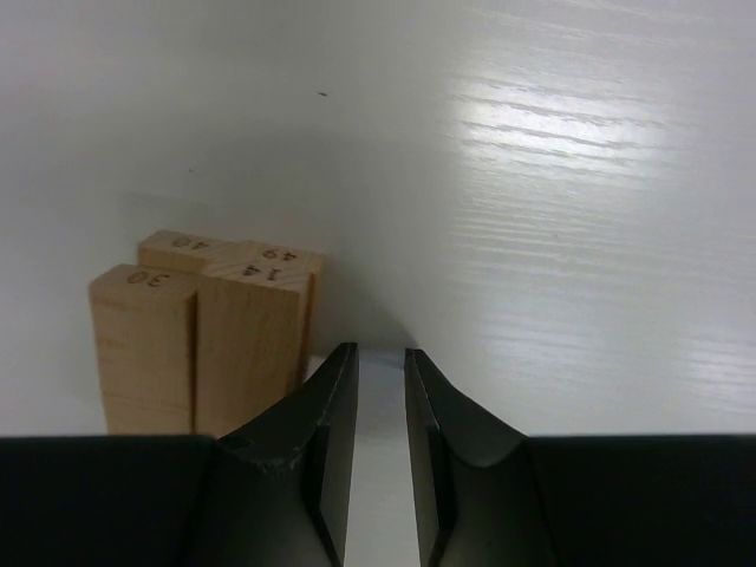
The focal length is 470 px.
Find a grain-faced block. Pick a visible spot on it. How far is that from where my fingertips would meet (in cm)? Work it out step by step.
Where the fingertips would meet: pixel (377, 356), depth ≈ 14.9 cm
Grain-faced block: pixel (143, 306), depth ≈ 11.3 cm
Ahead = object depth − fingertip depth = 11.3 − 14.9 = -3.6 cm
Right of the fingertips ≈ -5.7 cm
Down from the fingertips ≈ -1.7 cm
Total distance = √(ahead² + right² + down²) = √((-3.6)² + (-5.7)² + (-1.7)²) = 7.0 cm
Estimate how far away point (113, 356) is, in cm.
11.9
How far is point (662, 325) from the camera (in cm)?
14.2
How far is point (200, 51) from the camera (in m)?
0.113
